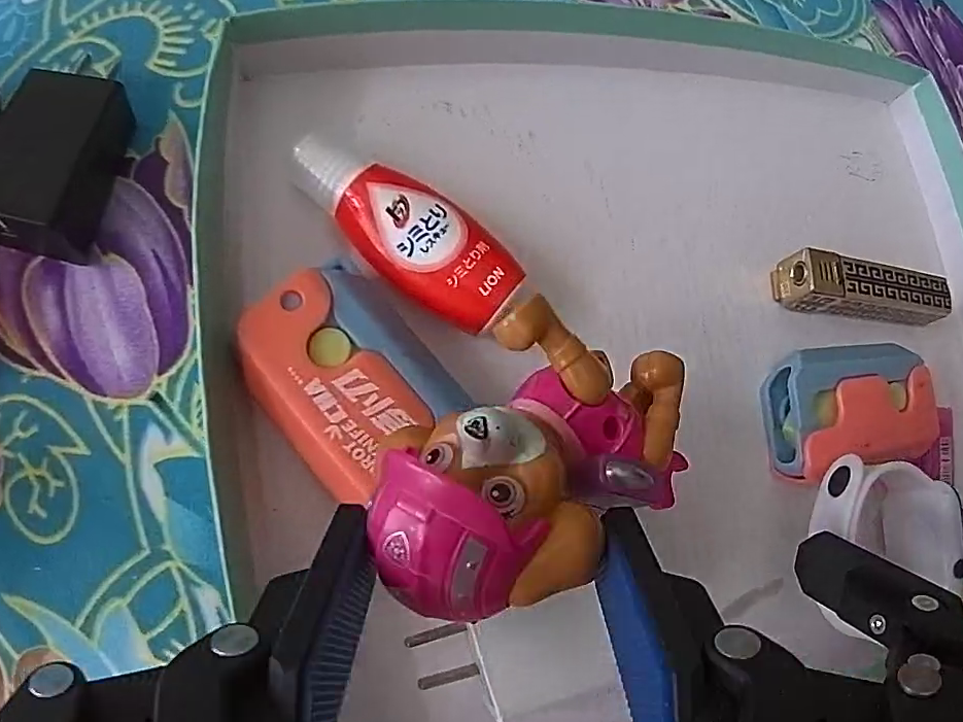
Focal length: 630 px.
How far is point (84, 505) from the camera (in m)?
0.149
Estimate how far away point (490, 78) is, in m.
0.196
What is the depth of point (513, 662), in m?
0.137
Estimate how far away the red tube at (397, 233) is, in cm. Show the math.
Physical size ≈ 2.6 cm
Opposite edges: (372, 266), (433, 188)
Apparent size = sqrt((433 - 372)^2 + (266 - 188)^2) = 99 px
Depth = focal length * physical size / apparent size = 630 * 2.6 / 99 = 16.5 cm
